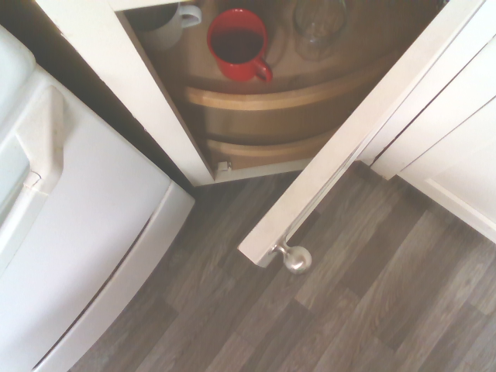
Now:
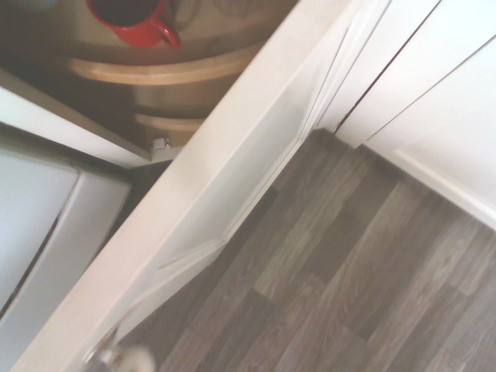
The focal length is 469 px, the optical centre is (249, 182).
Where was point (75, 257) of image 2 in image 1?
[151, 256]
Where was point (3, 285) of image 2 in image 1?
[106, 267]
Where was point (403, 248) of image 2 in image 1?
[429, 269]
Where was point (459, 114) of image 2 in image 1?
[486, 143]
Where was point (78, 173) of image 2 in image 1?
[170, 181]
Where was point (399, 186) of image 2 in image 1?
[426, 214]
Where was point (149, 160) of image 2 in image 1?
[214, 179]
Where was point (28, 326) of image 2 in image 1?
[107, 313]
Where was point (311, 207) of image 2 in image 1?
[348, 229]
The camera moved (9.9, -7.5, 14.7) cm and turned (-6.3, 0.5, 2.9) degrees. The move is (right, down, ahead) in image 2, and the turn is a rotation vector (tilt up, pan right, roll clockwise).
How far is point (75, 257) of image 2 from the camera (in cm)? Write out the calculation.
Same point in image 1: (151, 256)
Lens distortion: small
With the camera's turn undone = (151, 256) rotated by (6.3, -0.5, -2.9) degrees = (150, 209)
Parallax in x = 150 - 75 = 75 px
Pixels from centre = 150 - 249 = -99 px
Depth = (focal length · move right - pixels from centre · move ahead) / parallax = (469 · 9.9 - (-99) · 14.7) / 75 = (4643.1 - (-1455.3)) / 75 = 6098.4 / 75 = 81.3 cm
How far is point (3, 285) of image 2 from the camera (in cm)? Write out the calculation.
Same point in image 1: (106, 267)
Lens distortion: small
With the camera's turn undone = (106, 267) rotated by (6.3, -0.5, -2.9) degrees = (107, 222)
Parallax in x = 107 - 3 = 104 px
Pixels from centre = 107 - 249 = -142 px
Depth = (focal length · move right - pixels from centre · move ahead) / parallax = (469 · 9.9 - (-142) · 14.7) / 104 = (4643.1 - (-2087.4)) / 104 = 6730.5 / 104 = 64.7 cm
